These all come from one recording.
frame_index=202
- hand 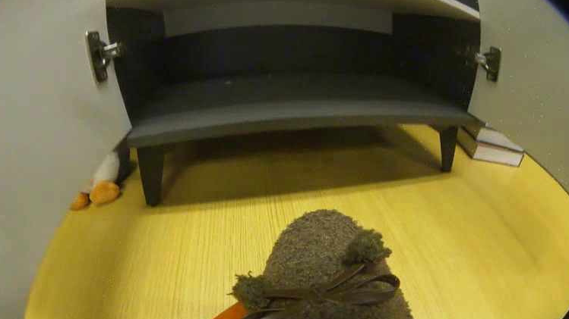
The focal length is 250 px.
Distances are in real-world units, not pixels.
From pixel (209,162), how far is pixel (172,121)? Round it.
11 cm

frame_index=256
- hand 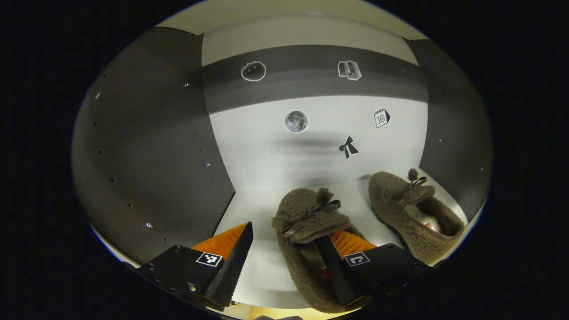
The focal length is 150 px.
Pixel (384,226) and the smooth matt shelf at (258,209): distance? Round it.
23 cm

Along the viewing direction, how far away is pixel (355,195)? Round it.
24 cm

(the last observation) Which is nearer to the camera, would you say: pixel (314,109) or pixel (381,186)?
Pixel (381,186)

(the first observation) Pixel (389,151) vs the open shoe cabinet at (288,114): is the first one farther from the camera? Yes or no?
Yes

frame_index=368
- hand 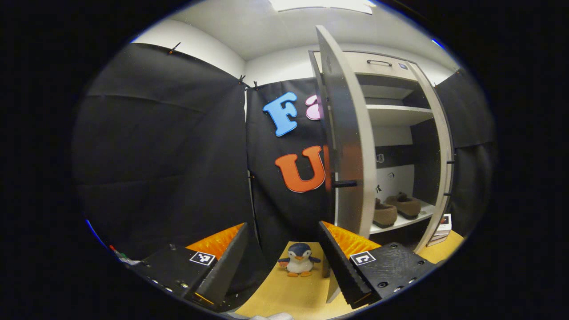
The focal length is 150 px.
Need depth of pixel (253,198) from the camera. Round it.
100 cm

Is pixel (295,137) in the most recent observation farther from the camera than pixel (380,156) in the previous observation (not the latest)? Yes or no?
Yes

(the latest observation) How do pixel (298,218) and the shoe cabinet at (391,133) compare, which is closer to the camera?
The shoe cabinet at (391,133)

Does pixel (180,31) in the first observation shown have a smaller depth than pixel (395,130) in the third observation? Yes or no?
Yes

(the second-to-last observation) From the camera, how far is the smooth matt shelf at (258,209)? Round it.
25 cm

